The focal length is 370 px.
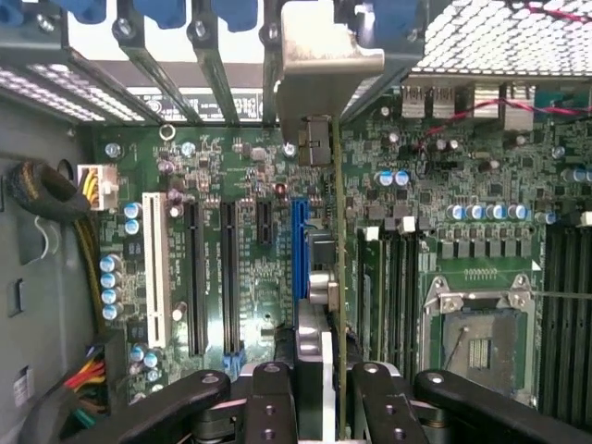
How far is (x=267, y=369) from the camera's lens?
0.107 metres

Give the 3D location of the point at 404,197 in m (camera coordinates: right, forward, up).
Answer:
(0.066, 0.221, 0.017)

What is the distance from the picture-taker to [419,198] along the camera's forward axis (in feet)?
0.730

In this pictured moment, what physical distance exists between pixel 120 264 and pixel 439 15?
0.196 meters

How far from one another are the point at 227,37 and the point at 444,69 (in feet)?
0.395

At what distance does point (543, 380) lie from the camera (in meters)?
0.236

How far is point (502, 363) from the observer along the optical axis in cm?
23.4

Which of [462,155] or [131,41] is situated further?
[462,155]

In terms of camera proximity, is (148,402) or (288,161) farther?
(288,161)

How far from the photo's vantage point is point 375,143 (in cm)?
21.8

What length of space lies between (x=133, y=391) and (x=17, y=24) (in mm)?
193

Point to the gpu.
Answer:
[324,277]

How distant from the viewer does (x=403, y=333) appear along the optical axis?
0.746 ft

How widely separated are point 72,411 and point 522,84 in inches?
10.88

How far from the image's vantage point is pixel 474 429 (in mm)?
89

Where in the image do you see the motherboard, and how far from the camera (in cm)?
(240, 176), 21.2 cm

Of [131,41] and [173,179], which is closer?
[131,41]

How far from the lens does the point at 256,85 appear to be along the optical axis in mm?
142

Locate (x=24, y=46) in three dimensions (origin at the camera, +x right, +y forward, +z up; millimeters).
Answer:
(-74, 99, 49)
